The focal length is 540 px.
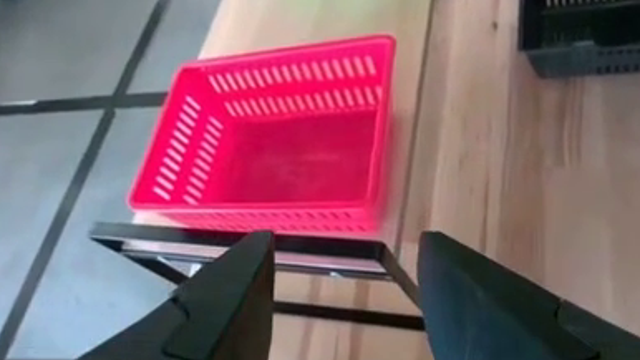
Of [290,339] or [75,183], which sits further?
[75,183]

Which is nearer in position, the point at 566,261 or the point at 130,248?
the point at 130,248

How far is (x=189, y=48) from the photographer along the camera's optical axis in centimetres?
212.2

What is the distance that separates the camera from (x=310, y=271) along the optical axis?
32.2 centimetres

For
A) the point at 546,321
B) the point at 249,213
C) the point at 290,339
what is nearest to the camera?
the point at 546,321

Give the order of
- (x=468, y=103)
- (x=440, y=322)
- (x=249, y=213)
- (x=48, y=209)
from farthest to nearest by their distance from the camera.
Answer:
1. (x=48, y=209)
2. (x=468, y=103)
3. (x=249, y=213)
4. (x=440, y=322)

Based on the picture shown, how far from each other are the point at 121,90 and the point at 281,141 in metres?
1.97

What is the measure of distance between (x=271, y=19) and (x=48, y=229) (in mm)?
1728

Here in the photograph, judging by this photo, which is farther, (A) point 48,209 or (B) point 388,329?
(A) point 48,209

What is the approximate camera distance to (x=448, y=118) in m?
0.52

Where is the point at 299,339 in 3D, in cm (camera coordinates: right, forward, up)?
(-1.8, 46.2, -13.6)

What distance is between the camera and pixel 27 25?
108.37 inches

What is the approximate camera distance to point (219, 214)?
0.31 metres

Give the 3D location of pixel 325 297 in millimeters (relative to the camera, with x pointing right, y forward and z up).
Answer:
(5, 473, -103)

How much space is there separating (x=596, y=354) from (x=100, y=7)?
2.87 meters

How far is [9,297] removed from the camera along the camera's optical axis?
1781mm

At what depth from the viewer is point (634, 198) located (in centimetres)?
42.1

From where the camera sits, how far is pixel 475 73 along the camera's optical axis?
1.764 ft

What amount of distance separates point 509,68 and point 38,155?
2.09m

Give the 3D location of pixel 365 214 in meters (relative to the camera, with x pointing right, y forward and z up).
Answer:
(0.023, 0.278, -0.018)

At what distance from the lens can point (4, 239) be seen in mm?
1947

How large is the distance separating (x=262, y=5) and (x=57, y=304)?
5.087ft

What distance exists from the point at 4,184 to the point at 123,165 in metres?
0.61
